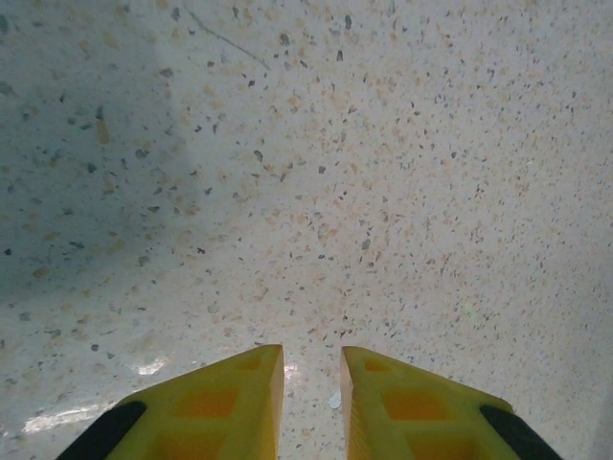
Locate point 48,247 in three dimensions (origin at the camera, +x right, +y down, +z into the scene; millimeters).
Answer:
(-68, 5, 97)

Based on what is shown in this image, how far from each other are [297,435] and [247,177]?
0.11 metres

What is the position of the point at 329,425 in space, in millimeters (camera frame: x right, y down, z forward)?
(10, 87, 165)

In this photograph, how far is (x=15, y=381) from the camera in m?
0.10

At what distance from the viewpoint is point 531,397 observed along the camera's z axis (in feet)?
0.89

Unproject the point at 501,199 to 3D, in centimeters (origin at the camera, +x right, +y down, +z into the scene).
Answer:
(10.6, -1.6, 20.1)

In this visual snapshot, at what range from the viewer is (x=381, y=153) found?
150 millimetres

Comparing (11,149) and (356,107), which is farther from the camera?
(356,107)

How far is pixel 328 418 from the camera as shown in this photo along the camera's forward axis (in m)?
0.16

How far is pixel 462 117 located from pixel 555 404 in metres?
0.27

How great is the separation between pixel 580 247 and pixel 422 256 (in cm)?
16.9

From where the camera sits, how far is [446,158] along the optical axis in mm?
171

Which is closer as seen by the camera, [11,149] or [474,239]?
[11,149]

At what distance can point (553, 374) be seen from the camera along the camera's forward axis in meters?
0.28

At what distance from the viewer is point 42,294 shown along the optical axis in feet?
0.32

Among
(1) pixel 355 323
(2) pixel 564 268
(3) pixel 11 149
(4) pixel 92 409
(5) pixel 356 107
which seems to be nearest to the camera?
(3) pixel 11 149

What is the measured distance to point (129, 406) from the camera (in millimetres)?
63

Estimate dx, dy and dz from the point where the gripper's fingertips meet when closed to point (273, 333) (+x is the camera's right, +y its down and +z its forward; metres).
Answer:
(-0.014, 0.005, 0.047)

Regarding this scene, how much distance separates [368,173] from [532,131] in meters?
0.12

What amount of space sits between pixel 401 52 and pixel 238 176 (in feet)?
0.27

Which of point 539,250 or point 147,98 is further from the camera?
point 539,250

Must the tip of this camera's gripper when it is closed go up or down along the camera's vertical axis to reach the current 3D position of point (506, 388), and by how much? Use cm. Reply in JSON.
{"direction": "down", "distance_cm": 7.2}

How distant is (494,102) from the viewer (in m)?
0.18

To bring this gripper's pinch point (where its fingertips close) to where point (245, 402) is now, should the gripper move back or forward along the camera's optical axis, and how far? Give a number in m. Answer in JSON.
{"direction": "back", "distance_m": 0.029}

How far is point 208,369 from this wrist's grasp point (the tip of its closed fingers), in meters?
0.03

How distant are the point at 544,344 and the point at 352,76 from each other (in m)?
0.24

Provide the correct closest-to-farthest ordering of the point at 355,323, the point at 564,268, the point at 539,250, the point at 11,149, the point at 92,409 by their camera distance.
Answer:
1. the point at 11,149
2. the point at 92,409
3. the point at 355,323
4. the point at 539,250
5. the point at 564,268
